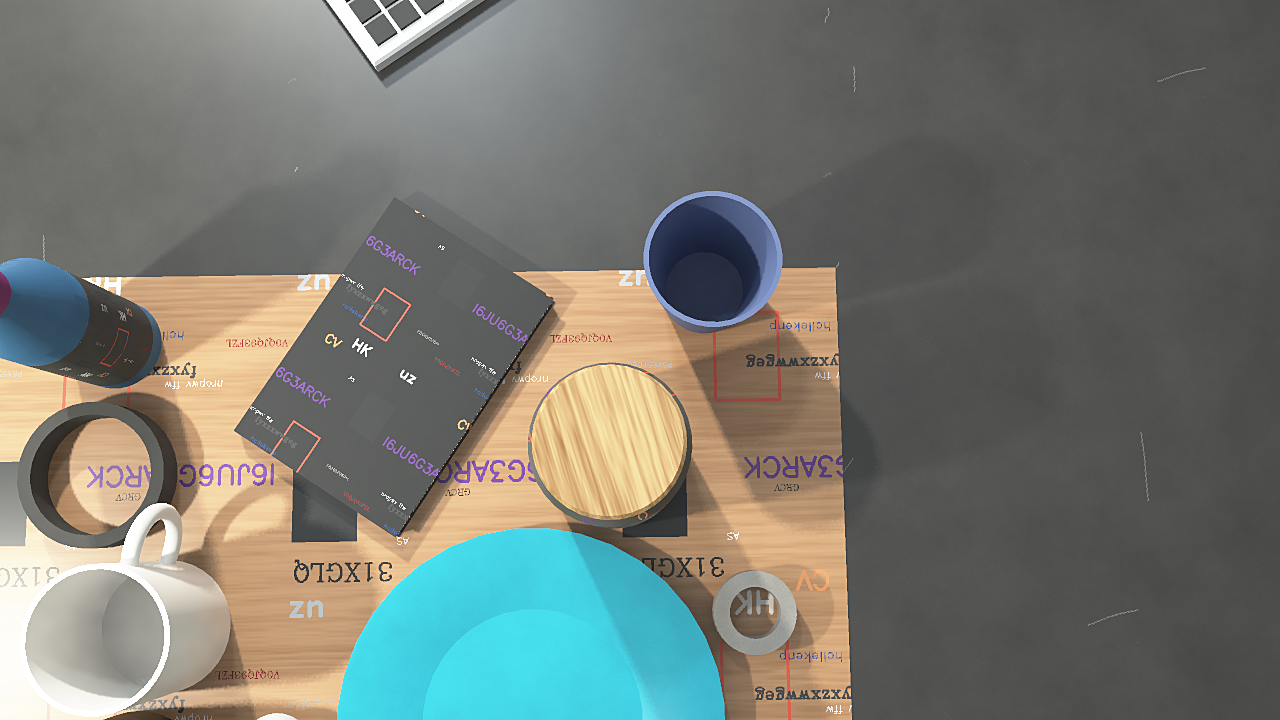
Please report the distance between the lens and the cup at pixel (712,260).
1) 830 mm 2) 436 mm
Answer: 1
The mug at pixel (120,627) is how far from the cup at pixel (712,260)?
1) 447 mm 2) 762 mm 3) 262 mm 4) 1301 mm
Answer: 1
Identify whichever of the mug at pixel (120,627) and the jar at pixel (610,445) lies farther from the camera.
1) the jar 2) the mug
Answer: 2
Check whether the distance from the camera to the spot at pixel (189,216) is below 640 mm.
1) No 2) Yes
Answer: 1
